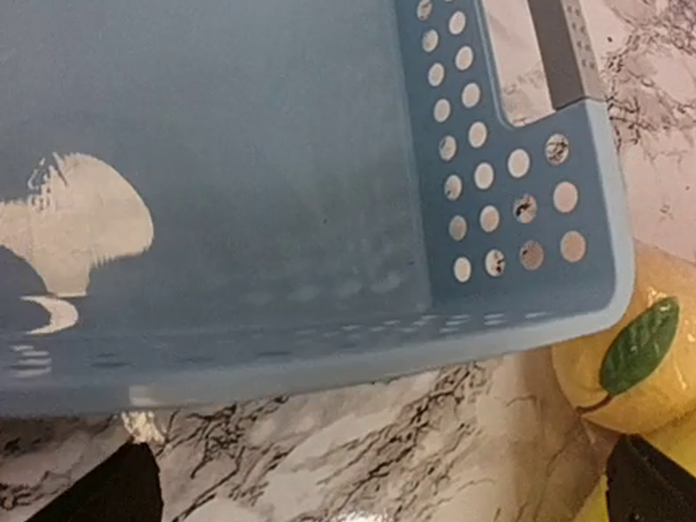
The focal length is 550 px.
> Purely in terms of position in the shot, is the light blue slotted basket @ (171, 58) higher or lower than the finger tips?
Higher
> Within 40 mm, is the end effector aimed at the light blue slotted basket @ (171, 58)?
No
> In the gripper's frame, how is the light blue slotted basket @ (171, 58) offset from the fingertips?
Left by 72 mm / up by 59 mm / forward by 113 mm
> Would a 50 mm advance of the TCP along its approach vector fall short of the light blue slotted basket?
Yes
